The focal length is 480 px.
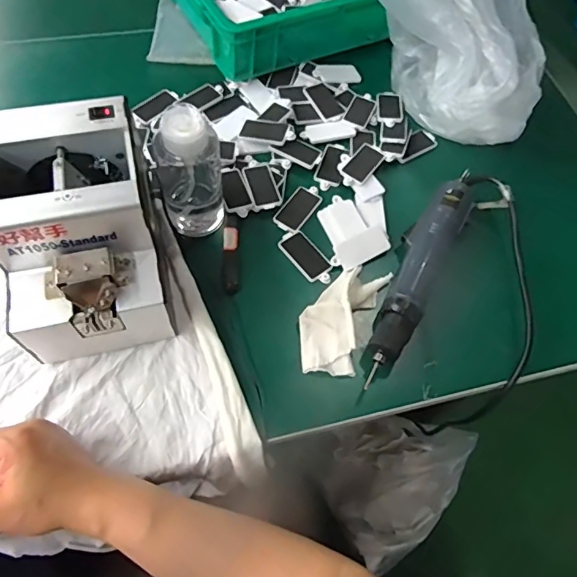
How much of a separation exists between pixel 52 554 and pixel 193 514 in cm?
22.9

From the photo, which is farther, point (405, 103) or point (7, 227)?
point (405, 103)

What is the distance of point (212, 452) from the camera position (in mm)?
420

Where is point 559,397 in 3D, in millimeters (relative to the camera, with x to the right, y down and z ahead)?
(760, 307, 1333)

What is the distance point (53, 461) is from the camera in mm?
352

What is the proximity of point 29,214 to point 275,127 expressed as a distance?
1.026 ft

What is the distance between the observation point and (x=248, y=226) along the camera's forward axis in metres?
0.523

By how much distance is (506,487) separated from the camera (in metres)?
1.305

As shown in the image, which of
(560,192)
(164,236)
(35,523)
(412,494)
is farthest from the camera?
(412,494)

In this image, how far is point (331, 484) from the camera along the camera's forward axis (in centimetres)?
90.2

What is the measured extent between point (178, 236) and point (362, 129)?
0.884 ft

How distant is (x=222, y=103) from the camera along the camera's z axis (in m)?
0.623

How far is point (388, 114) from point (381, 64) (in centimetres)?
8.9

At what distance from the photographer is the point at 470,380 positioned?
1.565 feet

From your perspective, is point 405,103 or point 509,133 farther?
point 405,103

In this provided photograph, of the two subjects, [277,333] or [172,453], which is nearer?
[172,453]

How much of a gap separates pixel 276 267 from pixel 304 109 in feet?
0.788

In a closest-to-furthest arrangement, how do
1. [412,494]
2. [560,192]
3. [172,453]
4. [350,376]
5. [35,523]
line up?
[35,523], [172,453], [350,376], [560,192], [412,494]

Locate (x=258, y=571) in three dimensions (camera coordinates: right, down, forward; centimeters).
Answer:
(-2.3, 21.1, 35.6)

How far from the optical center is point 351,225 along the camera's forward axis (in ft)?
1.740

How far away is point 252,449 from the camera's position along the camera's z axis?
0.425 meters

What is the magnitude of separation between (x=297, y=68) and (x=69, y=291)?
1.444ft

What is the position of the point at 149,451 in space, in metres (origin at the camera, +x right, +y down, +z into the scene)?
(-0.122, 0.142, 0.416)
